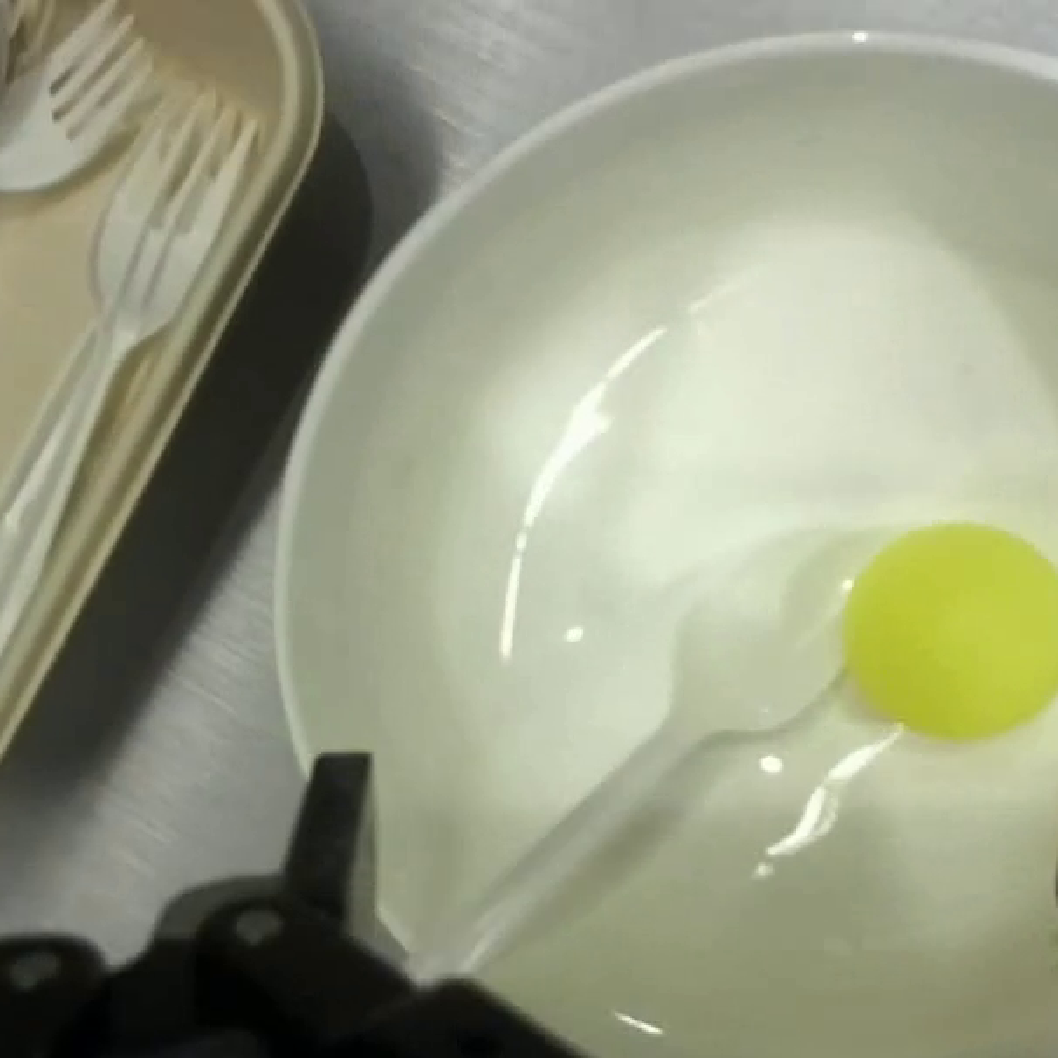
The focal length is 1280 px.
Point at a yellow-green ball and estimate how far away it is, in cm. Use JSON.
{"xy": [961, 604], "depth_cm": 22.9}
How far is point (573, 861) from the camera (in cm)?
22.4
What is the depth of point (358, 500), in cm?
22.9
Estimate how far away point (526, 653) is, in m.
0.260
